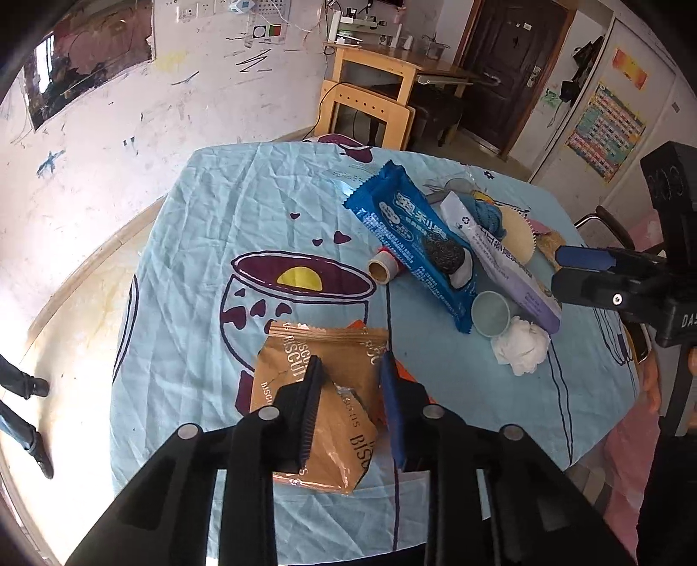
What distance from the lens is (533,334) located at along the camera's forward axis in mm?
159

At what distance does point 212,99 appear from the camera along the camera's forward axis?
90.4cm

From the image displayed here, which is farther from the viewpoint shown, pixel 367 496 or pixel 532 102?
pixel 532 102

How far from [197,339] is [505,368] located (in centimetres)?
22.0

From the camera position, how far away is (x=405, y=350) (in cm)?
17.2

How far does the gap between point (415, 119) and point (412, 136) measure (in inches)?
4.83

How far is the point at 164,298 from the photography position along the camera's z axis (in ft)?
0.527

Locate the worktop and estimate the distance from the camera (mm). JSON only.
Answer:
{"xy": [209, 226], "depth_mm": 199}

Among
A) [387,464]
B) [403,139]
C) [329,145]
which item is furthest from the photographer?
[403,139]

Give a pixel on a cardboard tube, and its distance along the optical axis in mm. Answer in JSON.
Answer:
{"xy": [382, 268], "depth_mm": 195}

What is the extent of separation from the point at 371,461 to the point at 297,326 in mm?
88

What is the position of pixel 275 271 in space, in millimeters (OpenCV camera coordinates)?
(-53, -18, 187)

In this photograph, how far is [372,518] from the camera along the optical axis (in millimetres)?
113

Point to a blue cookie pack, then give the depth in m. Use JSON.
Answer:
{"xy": [417, 244], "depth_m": 0.167}

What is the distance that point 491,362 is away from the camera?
177 millimetres

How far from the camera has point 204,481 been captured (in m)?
0.054

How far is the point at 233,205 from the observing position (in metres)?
0.215

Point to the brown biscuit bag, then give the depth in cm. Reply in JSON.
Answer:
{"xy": [326, 392], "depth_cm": 11.4}

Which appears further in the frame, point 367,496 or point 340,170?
point 340,170

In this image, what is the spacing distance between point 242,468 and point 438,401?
0.135 meters

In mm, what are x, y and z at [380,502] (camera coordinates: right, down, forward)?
(18, 117, 118)
